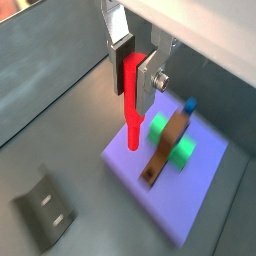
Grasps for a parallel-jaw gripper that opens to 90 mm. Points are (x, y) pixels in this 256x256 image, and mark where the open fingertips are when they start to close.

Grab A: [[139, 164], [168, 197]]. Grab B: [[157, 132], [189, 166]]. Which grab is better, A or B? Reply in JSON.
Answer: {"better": "B", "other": "off_balance"}

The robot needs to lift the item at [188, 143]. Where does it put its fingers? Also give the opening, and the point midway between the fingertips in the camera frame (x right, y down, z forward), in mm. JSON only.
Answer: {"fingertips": [[160, 128], [195, 155]], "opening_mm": 86, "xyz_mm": [116, 23, 344]}

